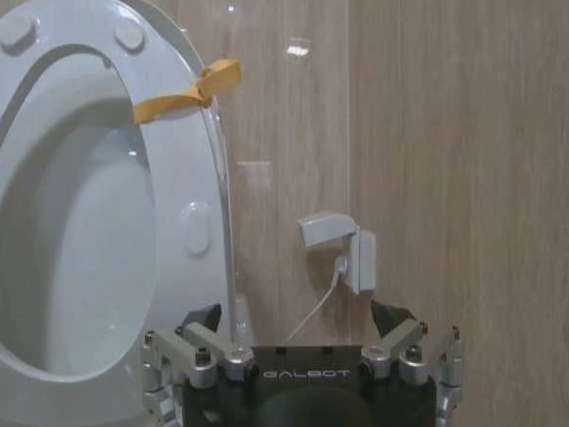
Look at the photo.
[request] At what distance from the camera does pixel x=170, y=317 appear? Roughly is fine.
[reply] 33 centimetres
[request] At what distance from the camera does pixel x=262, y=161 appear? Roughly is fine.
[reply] 76 centimetres
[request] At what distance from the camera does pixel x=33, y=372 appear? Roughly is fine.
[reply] 34 centimetres
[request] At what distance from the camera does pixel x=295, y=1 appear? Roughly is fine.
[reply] 80 centimetres
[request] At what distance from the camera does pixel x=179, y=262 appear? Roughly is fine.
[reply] 34 centimetres
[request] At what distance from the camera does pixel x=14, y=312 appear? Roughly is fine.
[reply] 41 centimetres
